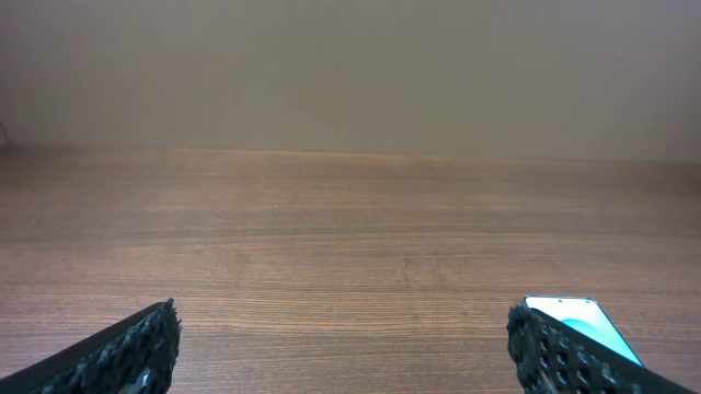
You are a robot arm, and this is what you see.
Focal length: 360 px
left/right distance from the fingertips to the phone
Right: 0.207m.

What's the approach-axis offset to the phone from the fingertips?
Approximately 0.172m.

